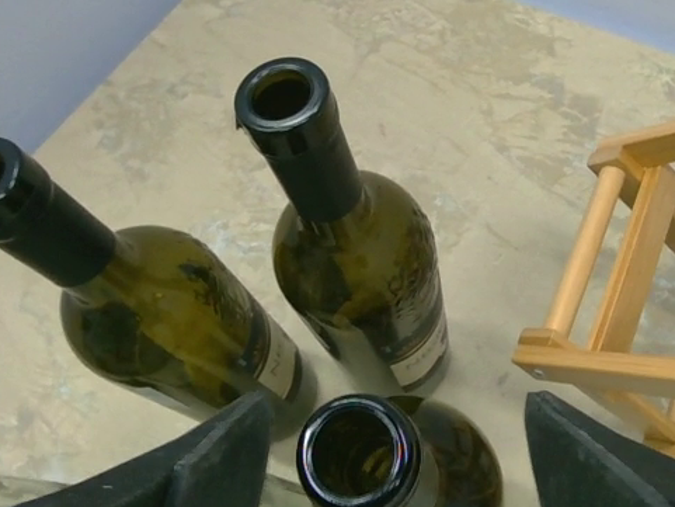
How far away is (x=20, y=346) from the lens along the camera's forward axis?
0.51m

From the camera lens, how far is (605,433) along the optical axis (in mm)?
102

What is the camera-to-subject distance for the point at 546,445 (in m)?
0.12

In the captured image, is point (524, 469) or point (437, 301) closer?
point (437, 301)

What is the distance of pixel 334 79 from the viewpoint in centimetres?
57.0

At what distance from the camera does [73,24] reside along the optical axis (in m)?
0.62

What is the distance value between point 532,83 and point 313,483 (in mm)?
471

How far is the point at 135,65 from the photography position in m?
0.63

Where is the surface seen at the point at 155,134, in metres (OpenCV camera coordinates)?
(-0.166, -0.110, 0.584)

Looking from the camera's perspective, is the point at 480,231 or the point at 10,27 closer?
the point at 480,231

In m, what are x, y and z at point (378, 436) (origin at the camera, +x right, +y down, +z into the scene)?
(0.010, 0.042, 0.139)

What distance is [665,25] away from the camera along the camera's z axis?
19.76 inches

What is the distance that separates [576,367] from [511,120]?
0.32 meters

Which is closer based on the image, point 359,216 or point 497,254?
point 359,216

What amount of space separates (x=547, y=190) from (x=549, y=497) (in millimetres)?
390

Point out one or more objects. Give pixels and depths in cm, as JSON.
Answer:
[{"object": "wine bottle", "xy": [364, 459], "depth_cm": 13.9}]

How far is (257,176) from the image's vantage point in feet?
1.77

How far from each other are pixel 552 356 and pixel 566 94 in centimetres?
33.6
